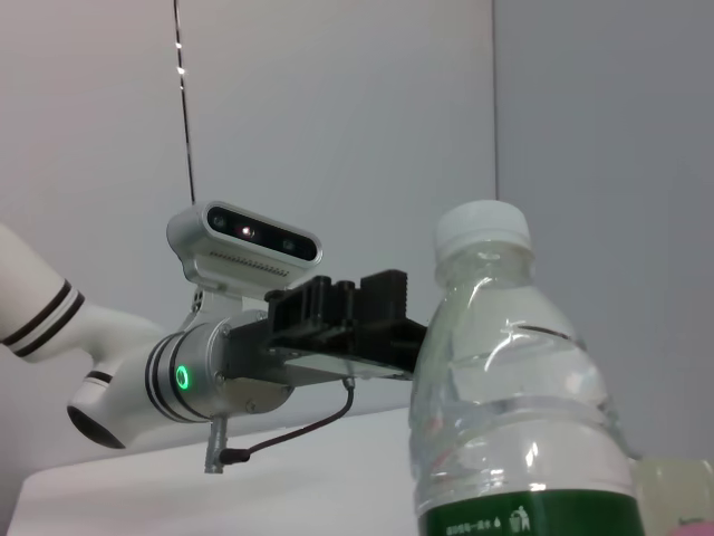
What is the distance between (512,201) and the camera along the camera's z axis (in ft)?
2.844

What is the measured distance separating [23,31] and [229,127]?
0.227 metres

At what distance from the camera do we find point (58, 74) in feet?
2.369

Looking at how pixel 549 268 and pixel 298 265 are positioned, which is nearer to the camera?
pixel 298 265

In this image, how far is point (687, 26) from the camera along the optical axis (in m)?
0.587

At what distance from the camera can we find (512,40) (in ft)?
2.726

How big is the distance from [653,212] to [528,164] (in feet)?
0.688

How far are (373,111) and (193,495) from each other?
48.5 cm

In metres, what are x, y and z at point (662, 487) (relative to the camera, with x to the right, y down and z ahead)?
(0.234, 0.172, 0.537)

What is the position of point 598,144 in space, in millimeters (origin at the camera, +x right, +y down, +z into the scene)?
(242, -129, 706)

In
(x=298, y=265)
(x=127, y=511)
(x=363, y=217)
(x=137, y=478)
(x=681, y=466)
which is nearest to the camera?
(x=298, y=265)

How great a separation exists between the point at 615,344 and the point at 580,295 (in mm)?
70

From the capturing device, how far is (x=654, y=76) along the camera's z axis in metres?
0.628

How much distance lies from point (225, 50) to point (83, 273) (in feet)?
0.976

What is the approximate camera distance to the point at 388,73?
0.837 meters

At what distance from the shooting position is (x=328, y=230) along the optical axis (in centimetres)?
84.3

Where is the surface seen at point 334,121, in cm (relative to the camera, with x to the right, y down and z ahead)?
(-3.7, -18.1, 82.5)

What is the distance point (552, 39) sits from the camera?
2.497 ft

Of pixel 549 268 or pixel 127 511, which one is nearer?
pixel 127 511

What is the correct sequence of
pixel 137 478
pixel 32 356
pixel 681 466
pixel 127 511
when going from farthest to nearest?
pixel 137 478, pixel 127 511, pixel 681 466, pixel 32 356

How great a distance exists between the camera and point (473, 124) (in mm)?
879

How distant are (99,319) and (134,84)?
34.8 centimetres
